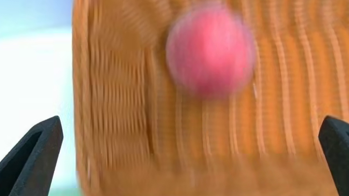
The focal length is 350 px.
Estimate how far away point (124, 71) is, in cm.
30.5
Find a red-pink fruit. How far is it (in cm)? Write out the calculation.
Position in the image: (211, 51)
Opposite edges: (183, 15), (238, 92)
Apparent size = sqrt((238 - 183)**2 + (92 - 15)**2) = 95 px
Real size ~ 7.2 cm
Depth = focal length * real size / apparent size = 350 * 7.2 / 95 = 26.5 cm
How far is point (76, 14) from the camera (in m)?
0.27
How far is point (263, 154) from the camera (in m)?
0.30
